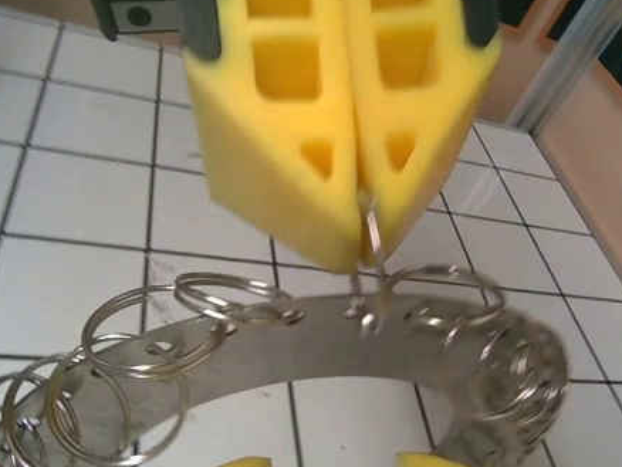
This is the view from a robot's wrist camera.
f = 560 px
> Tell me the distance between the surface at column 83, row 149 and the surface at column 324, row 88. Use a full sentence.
The distance separating the surface at column 83, row 149 and the surface at column 324, row 88 is roughly 44.3cm.
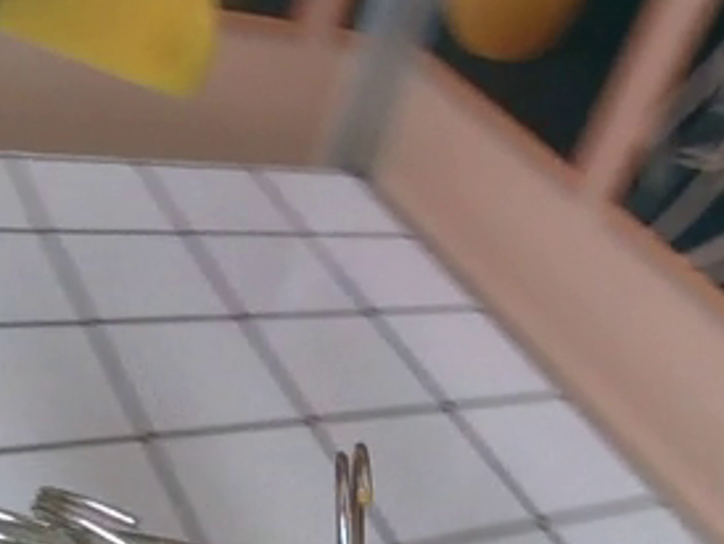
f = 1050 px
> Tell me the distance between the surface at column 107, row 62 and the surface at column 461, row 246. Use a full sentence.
The distance separating the surface at column 107, row 62 and the surface at column 461, row 246 is roughly 64.1cm.
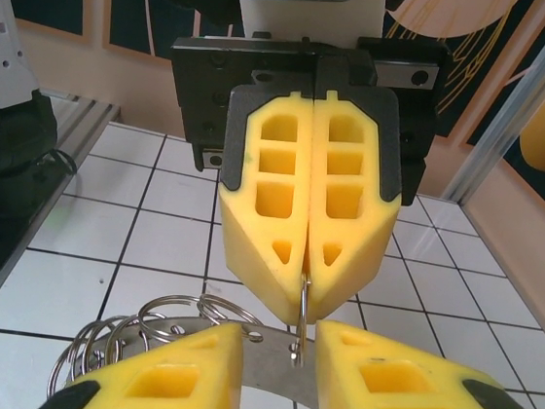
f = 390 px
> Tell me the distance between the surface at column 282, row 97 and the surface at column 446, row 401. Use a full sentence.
The distance separating the surface at column 282, row 97 and the surface at column 446, row 401 is roughly 9.1cm.
